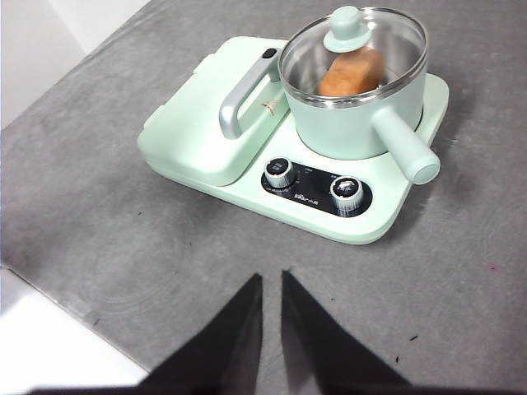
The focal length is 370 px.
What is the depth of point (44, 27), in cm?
130.9
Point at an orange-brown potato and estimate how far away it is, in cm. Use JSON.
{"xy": [356, 73], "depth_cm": 39.1}
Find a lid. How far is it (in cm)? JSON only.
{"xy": [394, 33], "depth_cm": 40.7}
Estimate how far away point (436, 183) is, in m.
0.443
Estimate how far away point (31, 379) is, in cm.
42.6
